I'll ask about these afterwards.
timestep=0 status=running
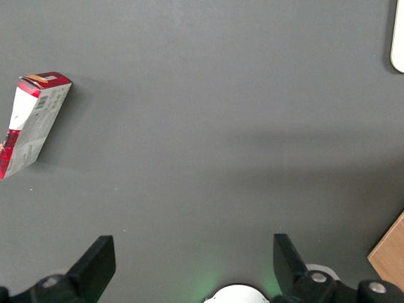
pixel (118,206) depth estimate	25.4 inches
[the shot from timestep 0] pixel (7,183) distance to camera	25.8 inches
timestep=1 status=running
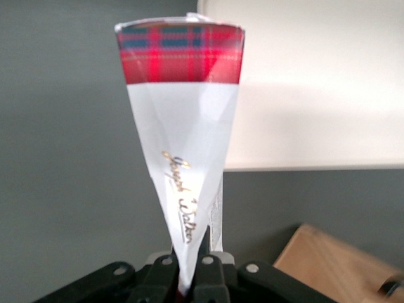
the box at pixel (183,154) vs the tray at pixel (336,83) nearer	the box
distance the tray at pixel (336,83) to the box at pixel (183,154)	14.4 inches
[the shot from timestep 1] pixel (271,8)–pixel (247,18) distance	1.4 inches
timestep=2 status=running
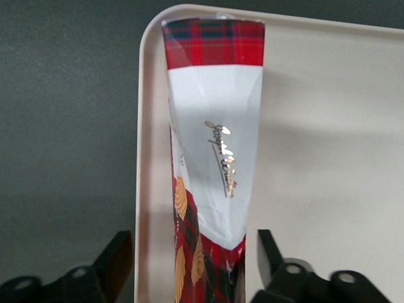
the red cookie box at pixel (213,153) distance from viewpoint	4.4 inches
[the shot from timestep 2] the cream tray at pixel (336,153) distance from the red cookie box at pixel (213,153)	6.2 inches
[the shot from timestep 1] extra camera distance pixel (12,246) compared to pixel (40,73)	3.2 inches
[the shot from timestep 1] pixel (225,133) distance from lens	4.4 inches
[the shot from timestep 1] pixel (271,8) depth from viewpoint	14.3 inches
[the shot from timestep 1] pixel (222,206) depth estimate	17.6 inches
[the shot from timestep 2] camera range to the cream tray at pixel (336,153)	8.8 inches
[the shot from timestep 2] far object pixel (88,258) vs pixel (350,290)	pixel (88,258)
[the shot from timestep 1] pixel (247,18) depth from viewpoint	14.3 inches
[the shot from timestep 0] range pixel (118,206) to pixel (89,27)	15.2 inches
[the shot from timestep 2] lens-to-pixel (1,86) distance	7.7 inches
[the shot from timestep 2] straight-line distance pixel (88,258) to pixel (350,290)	7.9 inches
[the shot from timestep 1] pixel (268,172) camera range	16.9 inches
